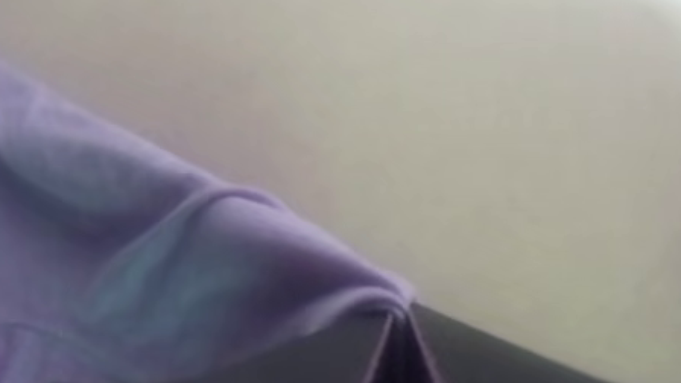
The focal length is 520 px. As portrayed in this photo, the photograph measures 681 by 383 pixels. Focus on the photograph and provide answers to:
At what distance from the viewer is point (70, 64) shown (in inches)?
12.61

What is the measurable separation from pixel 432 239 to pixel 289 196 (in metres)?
0.07

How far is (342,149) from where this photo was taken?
264 mm

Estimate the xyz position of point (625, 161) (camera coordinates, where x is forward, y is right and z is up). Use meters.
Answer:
(0.240, 0.146, 0.015)

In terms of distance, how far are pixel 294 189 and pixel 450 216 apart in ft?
0.25

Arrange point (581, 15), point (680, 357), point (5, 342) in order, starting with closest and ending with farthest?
point (680, 357) < point (5, 342) < point (581, 15)

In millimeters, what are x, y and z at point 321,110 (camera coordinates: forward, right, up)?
(276, -10, 43)

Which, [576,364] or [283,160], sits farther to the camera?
[283,160]

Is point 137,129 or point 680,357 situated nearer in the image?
point 680,357

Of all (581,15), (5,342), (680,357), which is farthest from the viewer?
(581,15)

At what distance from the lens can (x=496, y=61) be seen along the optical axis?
0.906 feet

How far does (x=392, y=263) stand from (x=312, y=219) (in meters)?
0.04

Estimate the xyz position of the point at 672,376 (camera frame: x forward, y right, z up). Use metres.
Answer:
(0.192, 0.148, -0.086)

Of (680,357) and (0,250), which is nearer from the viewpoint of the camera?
(680,357)

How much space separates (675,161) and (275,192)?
21.0 centimetres

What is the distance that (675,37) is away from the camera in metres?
0.27

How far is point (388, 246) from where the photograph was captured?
239mm

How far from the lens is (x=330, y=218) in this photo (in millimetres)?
249

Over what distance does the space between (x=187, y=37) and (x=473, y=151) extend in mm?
191

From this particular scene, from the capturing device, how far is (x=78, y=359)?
21.9 centimetres

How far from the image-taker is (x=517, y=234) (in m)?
0.23

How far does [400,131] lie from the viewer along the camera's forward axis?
0.26 metres

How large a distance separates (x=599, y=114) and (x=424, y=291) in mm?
135
